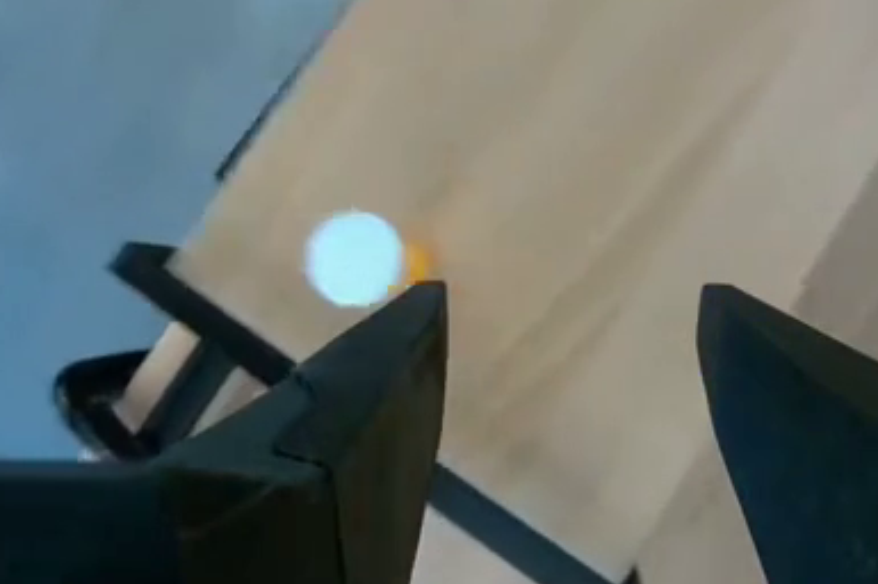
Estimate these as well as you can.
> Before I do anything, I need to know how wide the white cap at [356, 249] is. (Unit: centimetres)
2.7 centimetres
